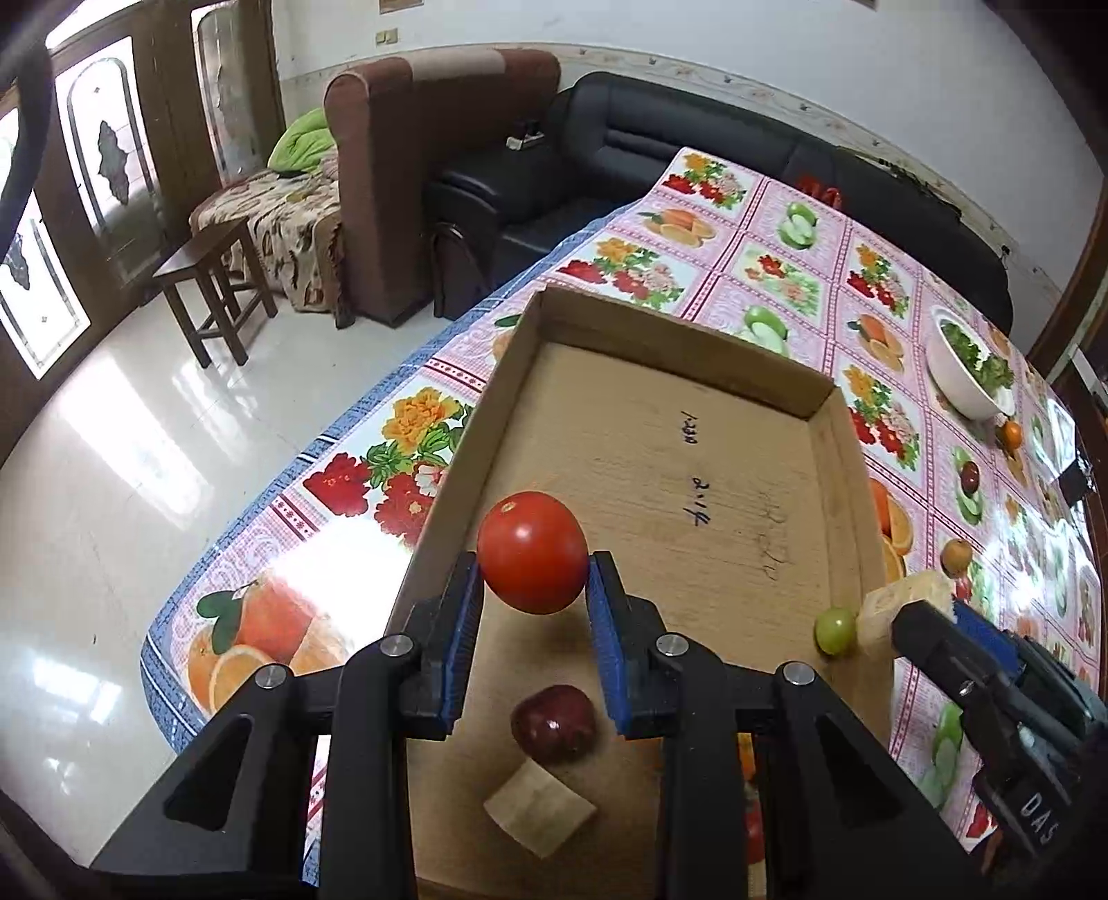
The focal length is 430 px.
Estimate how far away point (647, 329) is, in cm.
24.2
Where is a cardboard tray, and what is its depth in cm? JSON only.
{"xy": [594, 408], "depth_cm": 23.4}
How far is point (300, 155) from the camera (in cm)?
155.9
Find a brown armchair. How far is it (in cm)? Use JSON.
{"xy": [401, 113], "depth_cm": 85.7}
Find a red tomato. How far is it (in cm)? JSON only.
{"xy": [532, 551], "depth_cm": 10.7}
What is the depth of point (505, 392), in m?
0.213
